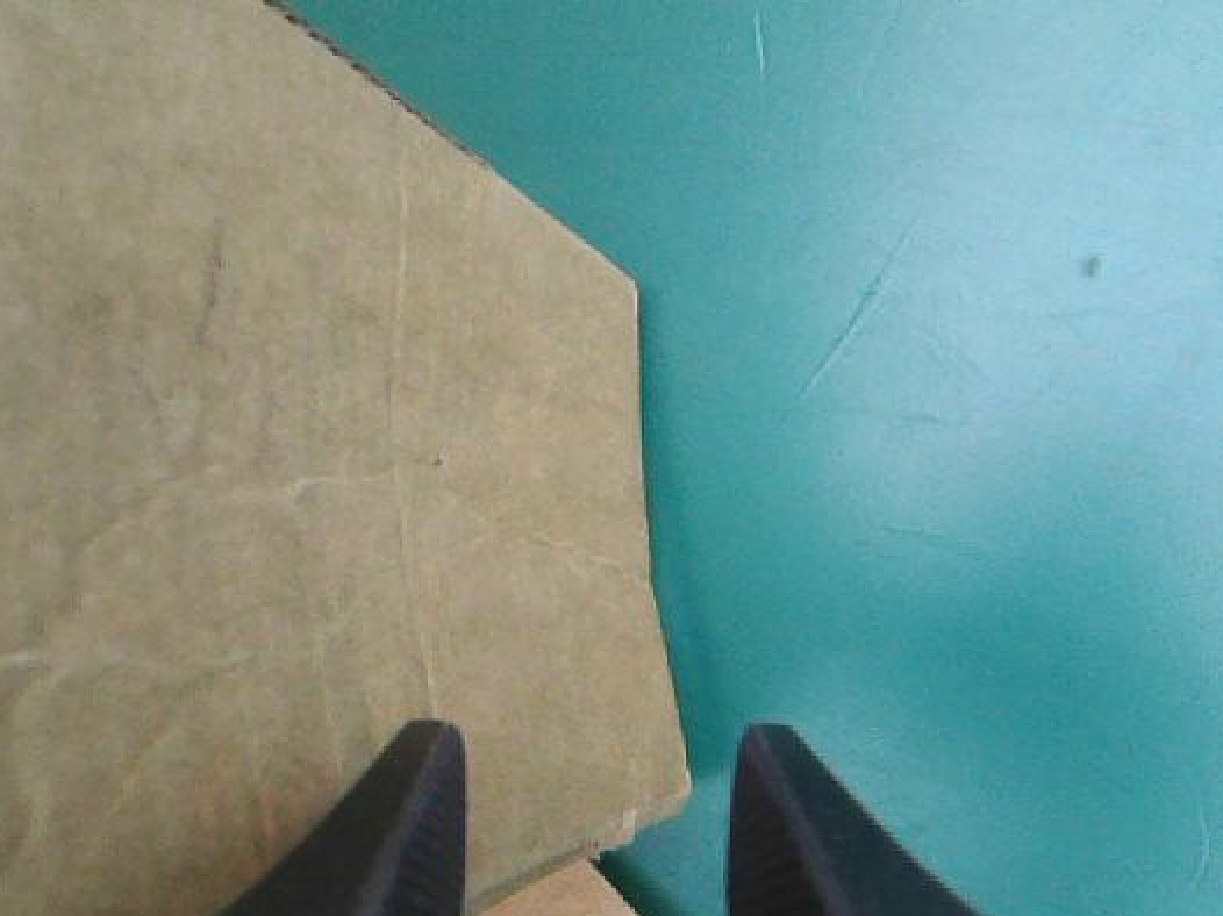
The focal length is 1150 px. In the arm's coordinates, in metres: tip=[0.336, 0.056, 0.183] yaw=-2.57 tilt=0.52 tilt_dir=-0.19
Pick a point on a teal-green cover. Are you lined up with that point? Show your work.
Teal-green cover: pixel (1003, 349)
Where the gripper would land: (803, 665)
Gap right in the image ≈ 0.035 m
Gap up in the image ≈ 0.060 m
Image right, in the arm's axes = (cos(yaw), sin(yaw)) = (cos(-2.57), sin(-2.57)) = (-0.841, -0.541)
Image up, in the arm's axes = (-sin(yaw), cos(yaw)) = (0.541, -0.841)
Move = gap right × image right + gap up × image up = 0.035 × (-0.841, -0.541) + 0.060 × (0.541, -0.841) = (0.003, -0.069) m
Target = tip + move = (0.336, 0.056) + (0.003, -0.069) = (0.339, -0.013) m
Length of the move = √(0.003² + (-0.069)²) = 0.069 m
Lined up (within 0.02 m)? 0.069 ≥ 0.02, so no
